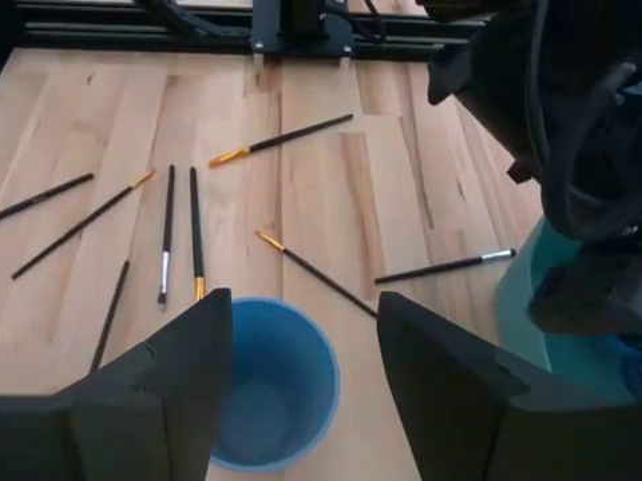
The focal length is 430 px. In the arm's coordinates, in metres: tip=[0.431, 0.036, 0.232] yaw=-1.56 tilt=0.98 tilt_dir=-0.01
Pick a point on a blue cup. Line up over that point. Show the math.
Blue cup: pixel (272, 381)
Going straight down, the gripper lands at: (274, 467)
Error right in the picture ≈ -0.002 m
Error up in the picture ≈ 0.055 m
Picture right, in the arm's axes = (cos(yaw), sin(yaw)) = (cos(-1.56), sin(-1.56)) = (0.011, -1.000)
Picture up, in the arm's axes = (-sin(yaw), cos(yaw)) = (1.000, 0.011)
Move = error right × picture right + error up × picture up = -0.002 × (0.011, -1.000) + 0.055 × (1.000, 0.011) = (0.055, 0.003) m
Goal = tip + move = (0.431, 0.036) + (0.055, 0.003) = (0.486, 0.039) m
Length of the move = √(0.055² + 0.003²) = 0.055 m
Lined up before moving (within 0.02 m)? 0.055 ≥ 0.02, so no
